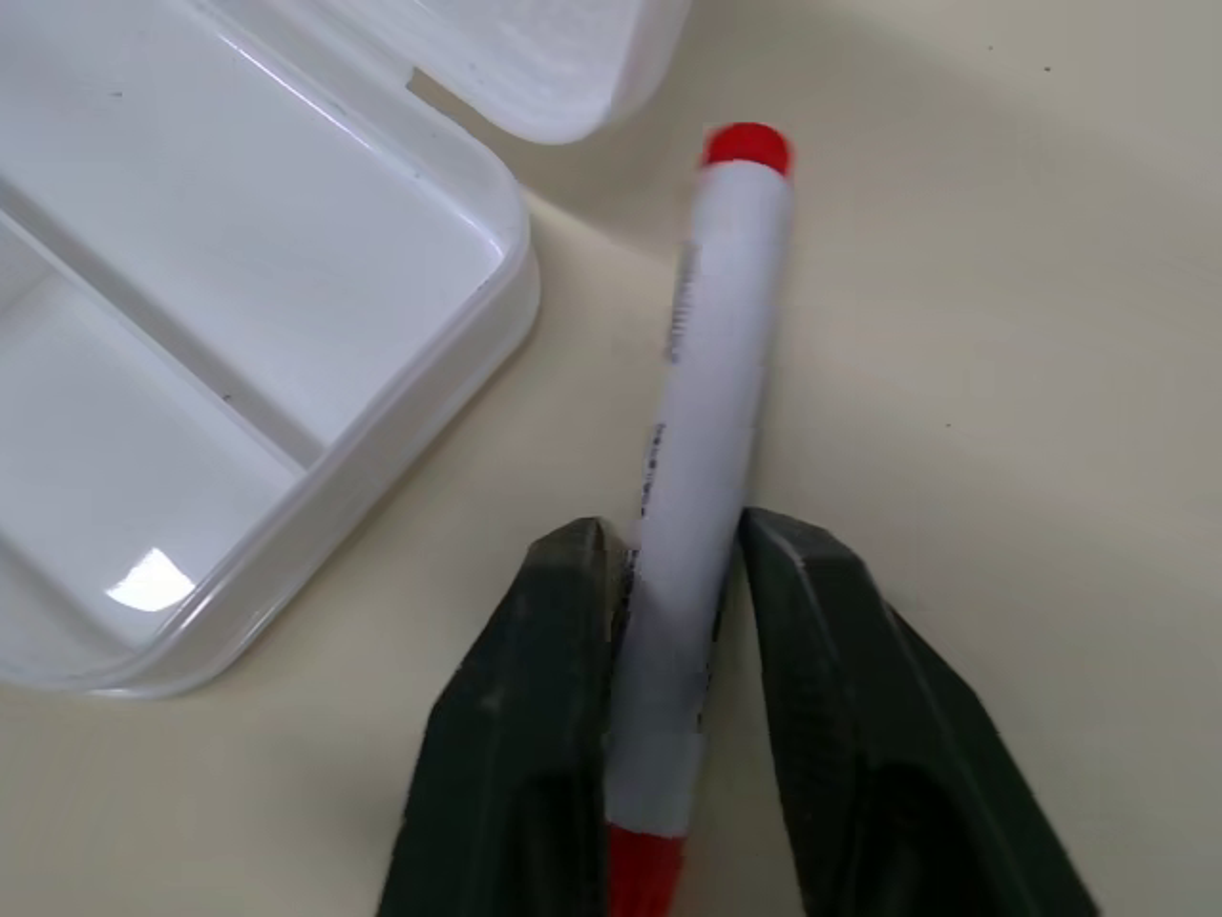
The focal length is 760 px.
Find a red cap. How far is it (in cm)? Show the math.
Location: (745, 142)
Edges: (707, 141), (789, 151)
Size in pixels = sqrt((789 - 707)^2 + (151 - 141)^2) = 83 px
Actual size: about 1.2 cm
Depth = focal length * actual size / size in pixels = 760 * 1.2 / 83 = 11.0 cm
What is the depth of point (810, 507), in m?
0.10
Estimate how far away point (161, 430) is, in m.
0.10
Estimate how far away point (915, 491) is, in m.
0.10
